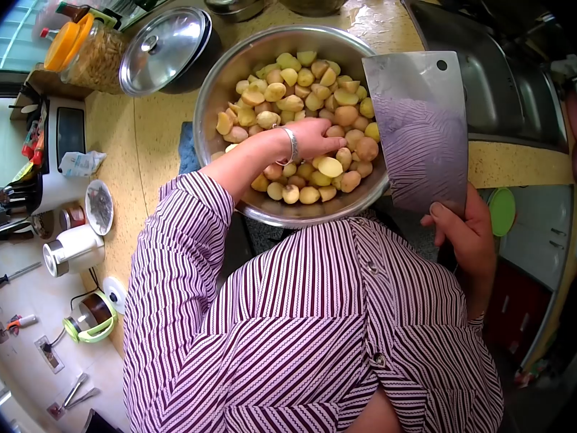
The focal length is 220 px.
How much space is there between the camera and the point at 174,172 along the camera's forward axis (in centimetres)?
46.8

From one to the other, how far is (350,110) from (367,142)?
0.194ft

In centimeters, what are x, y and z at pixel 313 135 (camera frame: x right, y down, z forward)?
(3.6, -11.6, 30.5)

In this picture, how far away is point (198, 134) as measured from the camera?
0.326m

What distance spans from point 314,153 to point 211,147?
174 mm

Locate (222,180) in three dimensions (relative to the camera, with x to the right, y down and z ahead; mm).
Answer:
(-79, -43, 258)

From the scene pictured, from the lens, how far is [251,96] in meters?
0.331

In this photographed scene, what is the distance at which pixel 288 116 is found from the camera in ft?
1.263

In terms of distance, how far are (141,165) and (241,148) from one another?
15.09 inches

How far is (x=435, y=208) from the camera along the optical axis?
0.710 feet

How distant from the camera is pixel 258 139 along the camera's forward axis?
283mm

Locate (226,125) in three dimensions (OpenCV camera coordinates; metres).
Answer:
(-0.105, -0.157, 0.350)

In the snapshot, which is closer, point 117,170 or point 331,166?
point 331,166

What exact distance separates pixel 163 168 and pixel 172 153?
46 mm

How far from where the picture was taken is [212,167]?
0.261 metres

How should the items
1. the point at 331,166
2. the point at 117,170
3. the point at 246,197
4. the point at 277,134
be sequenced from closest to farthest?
1. the point at 277,134
2. the point at 331,166
3. the point at 246,197
4. the point at 117,170

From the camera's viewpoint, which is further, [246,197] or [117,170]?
[117,170]

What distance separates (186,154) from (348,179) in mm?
344

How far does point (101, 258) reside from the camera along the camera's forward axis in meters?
0.557

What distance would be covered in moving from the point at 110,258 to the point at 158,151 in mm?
420

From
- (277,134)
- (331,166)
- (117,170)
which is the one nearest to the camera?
(277,134)

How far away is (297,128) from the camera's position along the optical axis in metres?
0.296
